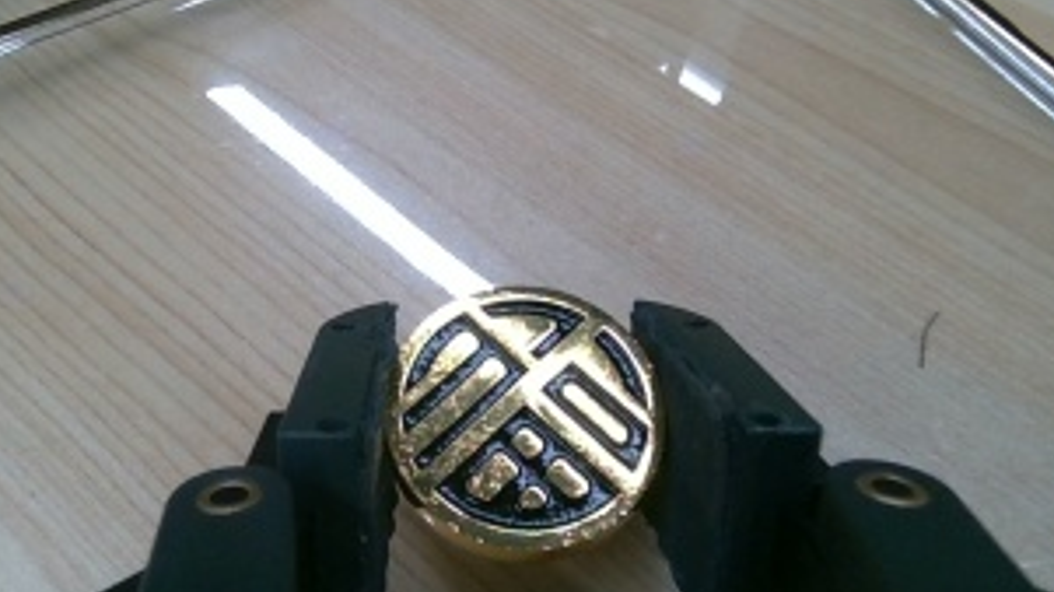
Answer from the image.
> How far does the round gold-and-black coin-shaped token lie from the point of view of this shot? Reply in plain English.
The z-distance from the camera to the round gold-and-black coin-shaped token is 7.5 cm.
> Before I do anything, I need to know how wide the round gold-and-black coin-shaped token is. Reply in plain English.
For the round gold-and-black coin-shaped token, the width is 2.6 cm.
